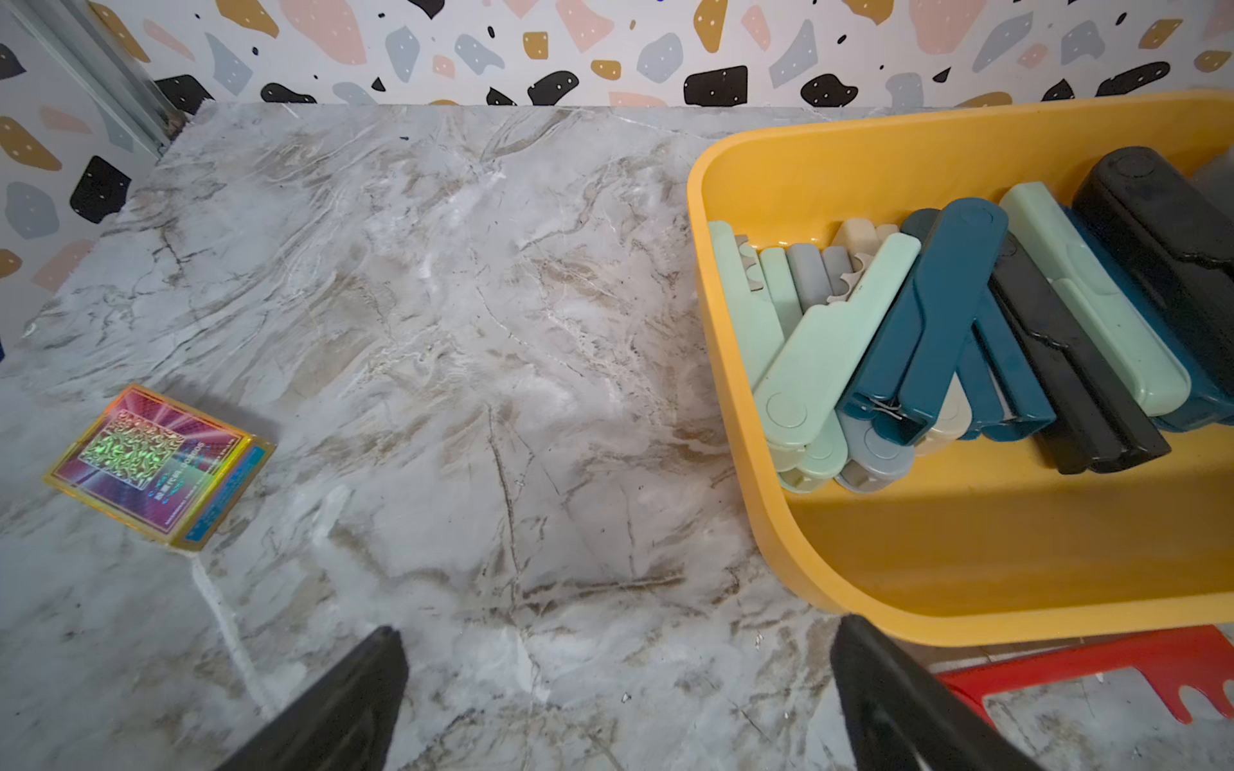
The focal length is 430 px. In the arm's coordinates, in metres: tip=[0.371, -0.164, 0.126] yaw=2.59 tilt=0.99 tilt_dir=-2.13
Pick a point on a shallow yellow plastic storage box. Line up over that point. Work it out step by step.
Shallow yellow plastic storage box: pixel (996, 550)
Where the gripper would land: (611, 656)
Gap right in the picture ~ 0.185 m
Gap up in the picture ~ 0.040 m
Picture right, in the arm's axes = (cos(yaw), sin(yaw)) = (cos(2.59), sin(2.59)) = (-0.852, 0.524)
Picture up, in the arm's axes = (-sin(yaw), cos(yaw)) = (-0.524, -0.852)
Move = gap right * picture right + gap up * picture up = 0.185 * (-0.852, 0.524) + 0.040 * (-0.524, -0.852) = (-0.179, 0.063) m
New position = tip + move = (0.371, -0.164) + (-0.179, 0.063) = (0.192, -0.101) m
Length of the move = sqrt((-0.179)**2 + 0.063**2) = 0.190 m
Lined up to begin with (within 0.02 m)? 0.190 >= 0.02, so no
